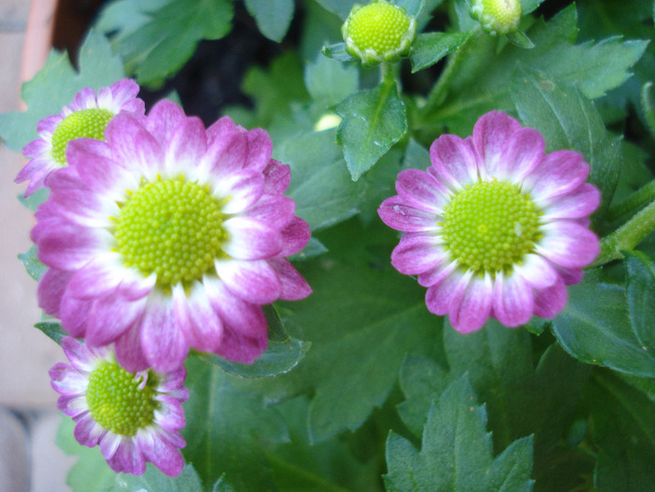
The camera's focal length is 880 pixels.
Depth-wise, of the green leaf at x=352, y=342 and the pink petal at x=250, y=280, the nearer is the pink petal.
A string stretched from the green leaf at x=352, y=342 to the small flower head at x=170, y=240 would measure 2.1 inches.
As the crow flies, the pink petal at x=250, y=280 to the yellow-green disc floret at x=170, y=231 is 0.5 inches.
Depth comparison of the small flower head at x=170, y=240 and the spot at x=49, y=30: the farther is the spot at x=49, y=30.
The real-world distance between the spot at x=355, y=417 and the purple petal at x=164, y=335 is approximately 2.0 inches.
